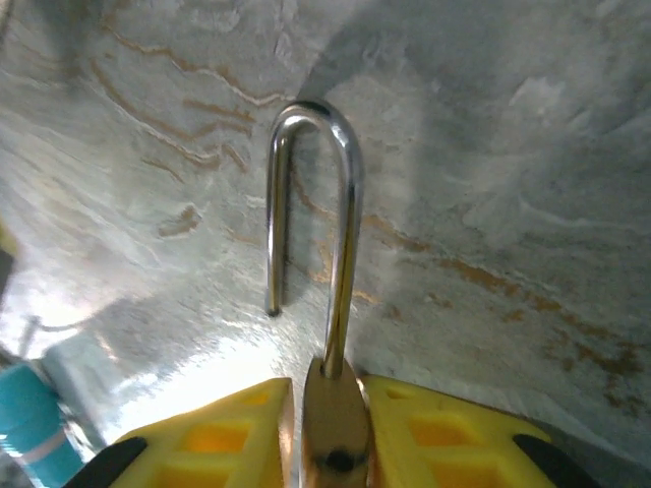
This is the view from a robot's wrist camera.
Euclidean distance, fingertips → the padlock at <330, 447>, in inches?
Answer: About 0.9 inches.
